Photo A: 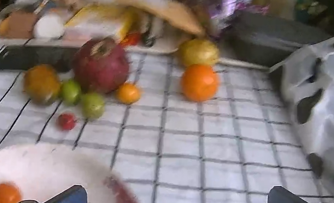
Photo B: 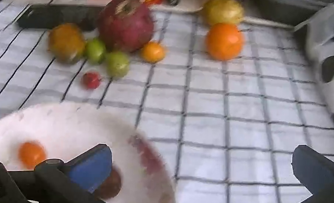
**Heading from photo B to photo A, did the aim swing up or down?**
up

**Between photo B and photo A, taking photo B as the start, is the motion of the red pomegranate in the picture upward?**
no

